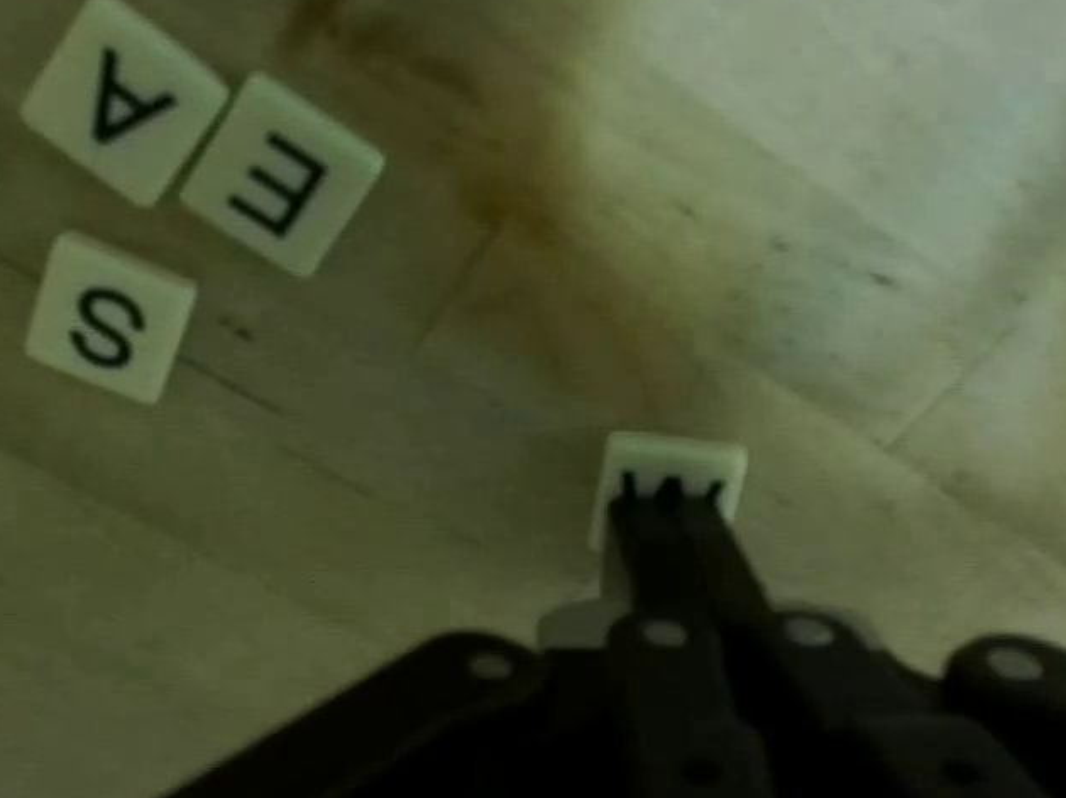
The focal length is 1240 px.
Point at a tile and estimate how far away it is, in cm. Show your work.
Position in the image: (126, 100)
Endpoints: (58, 51), (194, 151)
Span in pixels = √((194 − 58)² + (151 − 51)²) = 169 px
Real span ≈ 1.9 cm
Depth = focal length × real span ÷ span in pixels = 1240 × 1.9 ÷ 169 = 13.9 cm
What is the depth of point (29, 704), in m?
0.20
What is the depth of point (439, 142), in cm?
14.9
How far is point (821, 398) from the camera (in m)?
0.16
